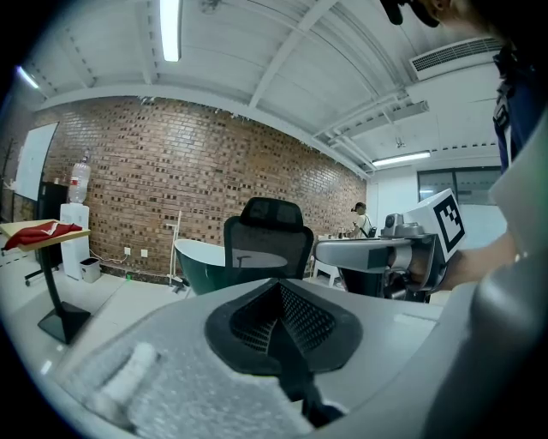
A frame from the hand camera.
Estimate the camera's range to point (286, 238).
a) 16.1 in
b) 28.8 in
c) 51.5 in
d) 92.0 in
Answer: b) 28.8 in
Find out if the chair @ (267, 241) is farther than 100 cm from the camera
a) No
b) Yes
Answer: a) No
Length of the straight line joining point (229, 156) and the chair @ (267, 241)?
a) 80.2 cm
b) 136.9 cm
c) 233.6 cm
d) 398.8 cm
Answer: b) 136.9 cm
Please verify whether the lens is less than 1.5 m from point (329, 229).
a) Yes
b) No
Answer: b) No
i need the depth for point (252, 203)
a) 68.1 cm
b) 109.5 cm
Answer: a) 68.1 cm
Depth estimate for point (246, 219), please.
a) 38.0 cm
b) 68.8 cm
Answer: b) 68.8 cm
